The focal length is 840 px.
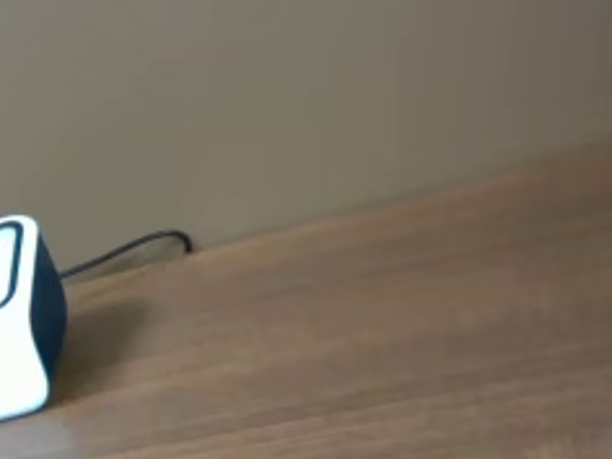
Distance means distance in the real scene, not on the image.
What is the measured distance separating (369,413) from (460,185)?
0.249 meters

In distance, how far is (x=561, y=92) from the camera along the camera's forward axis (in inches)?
24.00

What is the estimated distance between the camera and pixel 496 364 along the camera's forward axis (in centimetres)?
42.6

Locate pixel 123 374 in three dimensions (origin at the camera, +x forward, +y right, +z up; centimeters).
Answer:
(50.4, -11.2, -8.9)

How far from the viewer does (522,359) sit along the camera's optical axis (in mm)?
423

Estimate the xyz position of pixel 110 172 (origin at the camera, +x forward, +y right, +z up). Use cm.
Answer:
(61.5, -14.6, 4.2)

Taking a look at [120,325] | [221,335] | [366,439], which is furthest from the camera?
[120,325]

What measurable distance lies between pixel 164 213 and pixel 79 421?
0.666 feet

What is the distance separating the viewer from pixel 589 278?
18.56 inches

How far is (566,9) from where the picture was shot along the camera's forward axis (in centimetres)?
58.6

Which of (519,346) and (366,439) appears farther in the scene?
(519,346)

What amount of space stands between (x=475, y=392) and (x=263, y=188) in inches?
10.51

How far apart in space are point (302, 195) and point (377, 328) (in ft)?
0.572

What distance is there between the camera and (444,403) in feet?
1.338

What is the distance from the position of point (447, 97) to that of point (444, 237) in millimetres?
108

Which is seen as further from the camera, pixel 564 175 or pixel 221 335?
pixel 564 175

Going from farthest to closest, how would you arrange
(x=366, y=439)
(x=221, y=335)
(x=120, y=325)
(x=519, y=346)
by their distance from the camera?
(x=120, y=325) > (x=221, y=335) > (x=519, y=346) > (x=366, y=439)

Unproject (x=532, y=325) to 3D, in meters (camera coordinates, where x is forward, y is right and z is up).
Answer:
(0.446, 0.111, -0.049)

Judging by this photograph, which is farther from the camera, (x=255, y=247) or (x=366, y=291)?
(x=255, y=247)

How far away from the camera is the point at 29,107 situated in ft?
1.935

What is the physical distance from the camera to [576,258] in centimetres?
49.4

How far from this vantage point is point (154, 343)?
1.744 feet

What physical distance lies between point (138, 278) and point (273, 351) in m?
0.178
